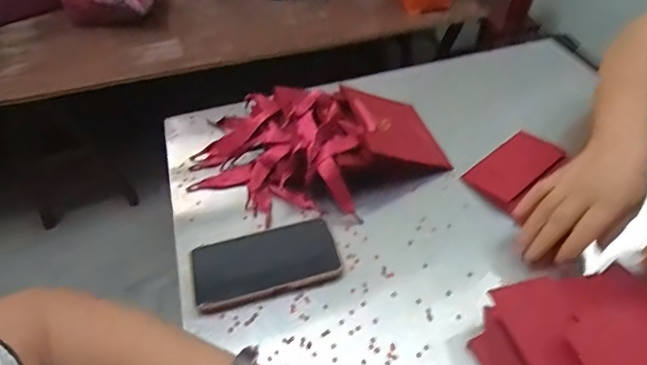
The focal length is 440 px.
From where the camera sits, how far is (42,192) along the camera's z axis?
1619 mm

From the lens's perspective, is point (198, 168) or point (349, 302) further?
point (198, 168)

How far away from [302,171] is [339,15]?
3.028 ft

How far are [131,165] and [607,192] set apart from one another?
149.2 cm

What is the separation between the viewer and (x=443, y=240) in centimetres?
52.0

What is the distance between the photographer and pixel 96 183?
1.614 meters

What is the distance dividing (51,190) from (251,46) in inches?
36.28

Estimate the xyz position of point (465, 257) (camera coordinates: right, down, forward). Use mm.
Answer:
(162, 85, 507)

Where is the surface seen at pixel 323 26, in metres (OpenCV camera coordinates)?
(0.000, -0.470, 1.285)

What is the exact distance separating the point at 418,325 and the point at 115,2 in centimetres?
124.8

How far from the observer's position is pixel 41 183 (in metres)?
1.606

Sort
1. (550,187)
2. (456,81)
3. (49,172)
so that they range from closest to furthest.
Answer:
1. (550,187)
2. (456,81)
3. (49,172)

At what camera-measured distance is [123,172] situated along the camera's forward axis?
158.4 cm

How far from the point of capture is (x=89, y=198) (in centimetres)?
165.3

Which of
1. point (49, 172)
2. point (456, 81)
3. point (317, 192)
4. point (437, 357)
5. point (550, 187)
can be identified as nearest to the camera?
point (437, 357)

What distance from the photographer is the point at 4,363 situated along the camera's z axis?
267 millimetres

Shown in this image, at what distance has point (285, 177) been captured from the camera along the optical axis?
1.783ft

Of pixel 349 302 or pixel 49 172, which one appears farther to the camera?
pixel 49 172

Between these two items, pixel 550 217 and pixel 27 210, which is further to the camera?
pixel 27 210

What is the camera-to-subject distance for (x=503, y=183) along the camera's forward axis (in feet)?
1.865

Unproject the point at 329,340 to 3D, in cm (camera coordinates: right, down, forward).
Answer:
(0.6, 15.8, 45.0)

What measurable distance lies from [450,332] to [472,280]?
0.223ft

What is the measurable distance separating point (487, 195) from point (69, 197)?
1.582 meters
